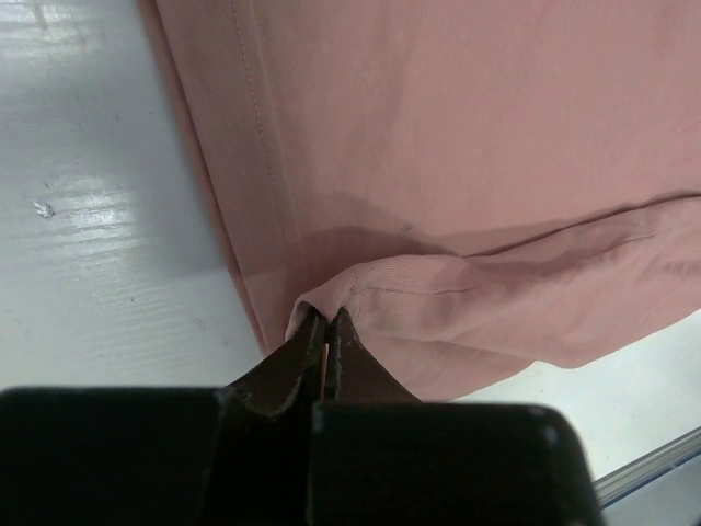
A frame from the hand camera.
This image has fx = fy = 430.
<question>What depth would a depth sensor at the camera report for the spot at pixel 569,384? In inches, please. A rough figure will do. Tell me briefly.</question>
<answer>Roughly 13 inches from the viewpoint.</answer>
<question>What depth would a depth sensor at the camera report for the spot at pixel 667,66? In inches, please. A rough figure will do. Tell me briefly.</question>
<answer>Roughly 8 inches from the viewpoint.</answer>
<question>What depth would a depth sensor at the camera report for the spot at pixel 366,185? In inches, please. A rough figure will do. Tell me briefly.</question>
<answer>Roughly 7 inches from the viewpoint.</answer>
